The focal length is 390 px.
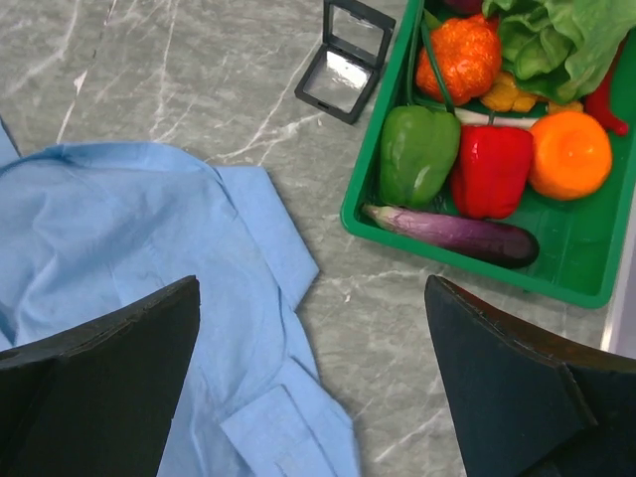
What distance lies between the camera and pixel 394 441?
1.224ft

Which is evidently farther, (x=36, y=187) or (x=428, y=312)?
(x=36, y=187)

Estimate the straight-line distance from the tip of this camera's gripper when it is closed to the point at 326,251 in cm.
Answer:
24.6

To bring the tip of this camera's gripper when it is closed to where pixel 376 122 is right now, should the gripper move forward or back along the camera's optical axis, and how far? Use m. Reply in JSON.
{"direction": "forward", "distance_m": 0.201}

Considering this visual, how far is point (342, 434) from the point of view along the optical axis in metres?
0.357

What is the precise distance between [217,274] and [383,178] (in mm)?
180

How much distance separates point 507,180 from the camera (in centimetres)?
34.5

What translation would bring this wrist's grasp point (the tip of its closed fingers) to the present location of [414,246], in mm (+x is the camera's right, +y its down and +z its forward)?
(83, -9, 188)

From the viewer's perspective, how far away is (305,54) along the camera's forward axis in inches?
16.67

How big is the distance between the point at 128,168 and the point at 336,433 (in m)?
0.319

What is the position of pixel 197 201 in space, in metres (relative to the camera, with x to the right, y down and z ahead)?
(-0.129, -0.035, 0.395)

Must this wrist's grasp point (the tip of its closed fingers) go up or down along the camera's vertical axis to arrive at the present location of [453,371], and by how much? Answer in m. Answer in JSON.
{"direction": "down", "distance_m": 0.022}

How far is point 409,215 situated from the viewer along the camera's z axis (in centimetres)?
37.1

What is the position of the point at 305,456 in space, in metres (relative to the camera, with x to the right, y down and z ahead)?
(-0.018, 0.203, 0.357)

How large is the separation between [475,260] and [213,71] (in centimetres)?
33.0

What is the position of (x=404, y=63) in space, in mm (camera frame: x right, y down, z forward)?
(75, -163, 367)

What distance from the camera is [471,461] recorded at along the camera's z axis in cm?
10.4

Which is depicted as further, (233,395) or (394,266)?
(394,266)

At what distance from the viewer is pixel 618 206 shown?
0.346 metres

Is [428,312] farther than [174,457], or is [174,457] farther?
[174,457]

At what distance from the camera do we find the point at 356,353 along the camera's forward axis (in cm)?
38.3

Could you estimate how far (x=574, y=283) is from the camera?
0.365 meters

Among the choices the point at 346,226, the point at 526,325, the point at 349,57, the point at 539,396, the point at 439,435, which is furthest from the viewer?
the point at 349,57

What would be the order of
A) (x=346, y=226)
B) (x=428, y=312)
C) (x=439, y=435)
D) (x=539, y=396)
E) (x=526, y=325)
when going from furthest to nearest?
(x=439, y=435) > (x=346, y=226) > (x=428, y=312) > (x=526, y=325) > (x=539, y=396)

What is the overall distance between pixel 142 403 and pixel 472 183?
0.320 metres

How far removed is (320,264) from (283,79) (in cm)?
20.3

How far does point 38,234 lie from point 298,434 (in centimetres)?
32.0
